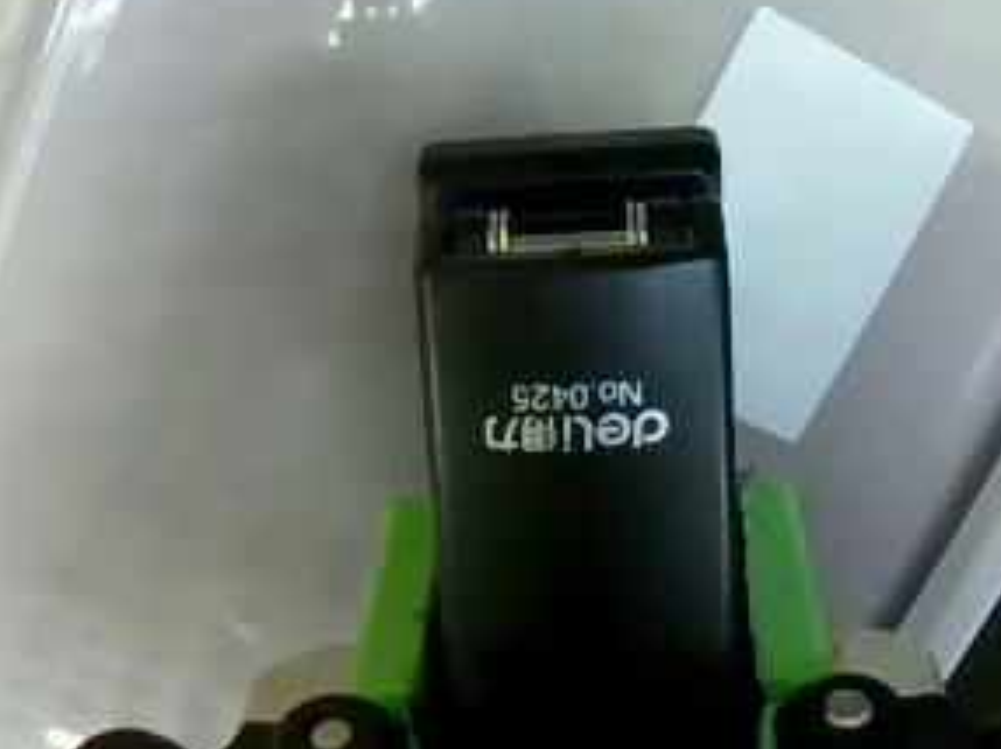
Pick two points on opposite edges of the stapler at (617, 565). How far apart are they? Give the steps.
Actual span ≈ 2.7 cm
Opposite edges: (434, 578), (742, 557)
Span in pixels = √((742 - 434)² + (578 - 557)²) = 309 px
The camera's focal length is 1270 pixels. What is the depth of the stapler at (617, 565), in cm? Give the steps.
Distance from the camera = focal length · actual span / span in pixels = 1270 · 2.7 / 309 = 11.1 cm
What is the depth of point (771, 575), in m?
0.121
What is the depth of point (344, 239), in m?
0.159
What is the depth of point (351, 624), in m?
0.172
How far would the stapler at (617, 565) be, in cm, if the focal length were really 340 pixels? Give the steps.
Distance from the camera = focal length · actual span / span in pixels = 340 · 2.7 / 309 = 3.0 cm
